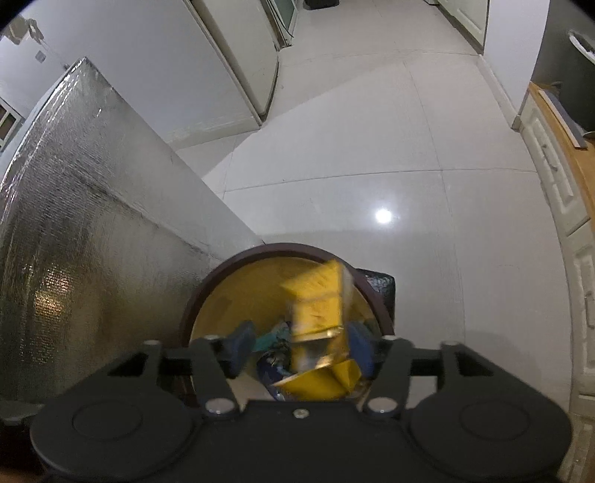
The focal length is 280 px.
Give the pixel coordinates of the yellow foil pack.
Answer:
[320, 308]

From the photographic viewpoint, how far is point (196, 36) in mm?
627

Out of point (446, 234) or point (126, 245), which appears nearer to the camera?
point (126, 245)

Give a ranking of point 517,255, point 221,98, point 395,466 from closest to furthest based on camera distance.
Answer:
point 395,466 < point 517,255 < point 221,98

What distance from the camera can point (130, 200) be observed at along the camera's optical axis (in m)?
0.330

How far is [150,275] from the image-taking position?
1.199ft

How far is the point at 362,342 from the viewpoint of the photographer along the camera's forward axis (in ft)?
0.332

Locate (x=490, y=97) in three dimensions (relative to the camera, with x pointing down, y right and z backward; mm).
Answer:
(-694, 805, -836)

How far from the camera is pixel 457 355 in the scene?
78 millimetres

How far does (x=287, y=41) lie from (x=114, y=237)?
1565 mm

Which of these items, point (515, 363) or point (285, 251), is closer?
point (285, 251)

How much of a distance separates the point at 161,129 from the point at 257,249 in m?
1.111

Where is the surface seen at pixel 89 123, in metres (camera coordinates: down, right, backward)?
(-0.178, -0.283, -0.248)

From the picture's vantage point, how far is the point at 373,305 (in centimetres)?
24.9

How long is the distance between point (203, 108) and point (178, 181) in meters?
0.713

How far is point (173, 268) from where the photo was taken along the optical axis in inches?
16.20

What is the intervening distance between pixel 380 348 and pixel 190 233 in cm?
43.5

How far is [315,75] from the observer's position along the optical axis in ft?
3.647
